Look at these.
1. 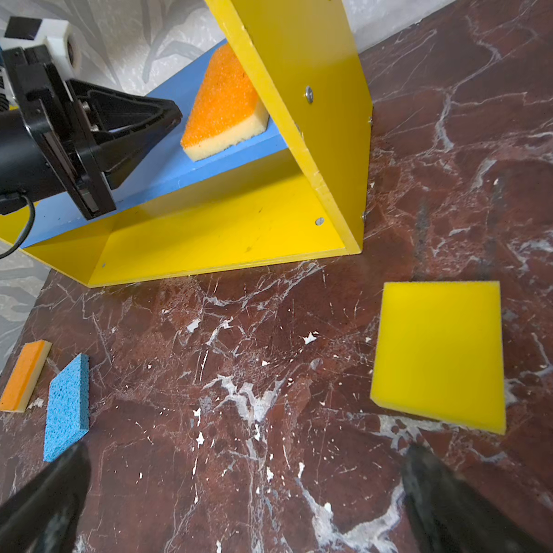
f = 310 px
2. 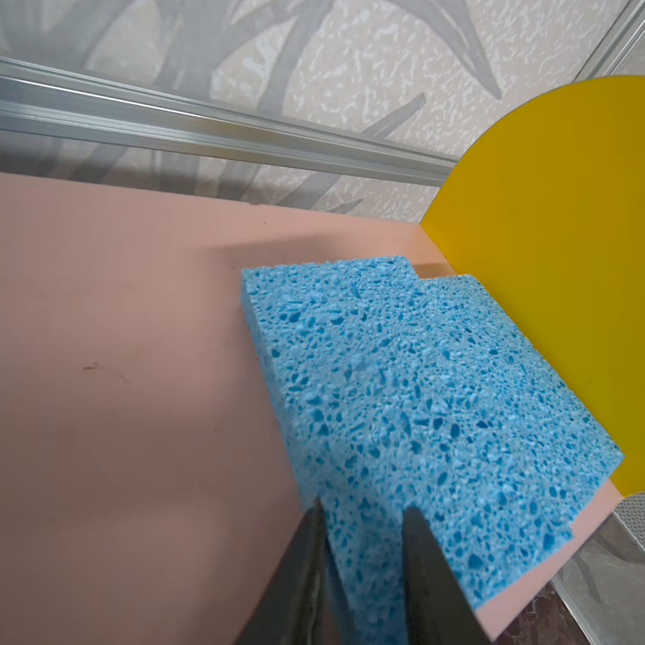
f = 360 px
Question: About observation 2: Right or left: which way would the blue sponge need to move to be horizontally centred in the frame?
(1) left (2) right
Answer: 1

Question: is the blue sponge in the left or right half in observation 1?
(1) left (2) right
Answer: 1

